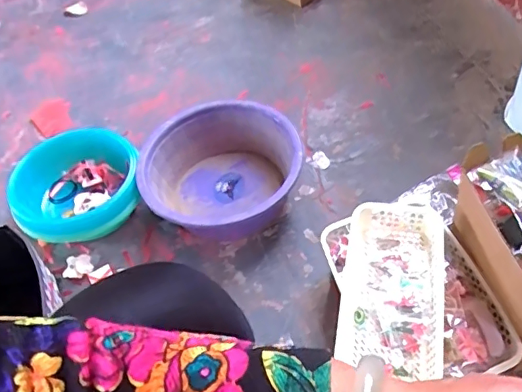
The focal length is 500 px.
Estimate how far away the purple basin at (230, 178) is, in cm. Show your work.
Opposite edges: (136, 169), (300, 169)
True span ≈ 30.0 cm
Span in the image = 300 − 136 = 164 px
Distance = focal length × true span ÷ span in the image = 500 × 30.0 ÷ 164 = 91.5 cm
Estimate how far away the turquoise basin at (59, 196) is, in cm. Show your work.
Opposite edges: (5, 192), (138, 192)
True span ≈ 24.4 cm
Span in the image = 138 − 5 = 133 px
Distance = focal length × true span ÷ span in the image = 500 × 24.4 ÷ 133 = 91.7 cm
